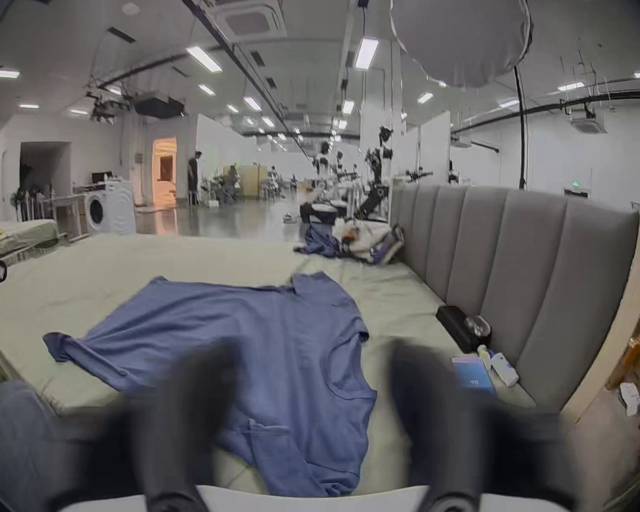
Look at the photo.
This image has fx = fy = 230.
1. Give an estimate of the distance between the spot at pixel (202, 75) and the spot at pixel (314, 200). (in centimeters)
~571 cm
2. Which one is closer to the lens, the spot at pixel (484, 108) or the spot at pixel (314, 200), in this image?
The spot at pixel (314, 200) sits closer.
3. What's the distance between the spot at pixel (305, 204) and the spot at pixel (384, 86), in centimeters?
Estimated: 431 cm.
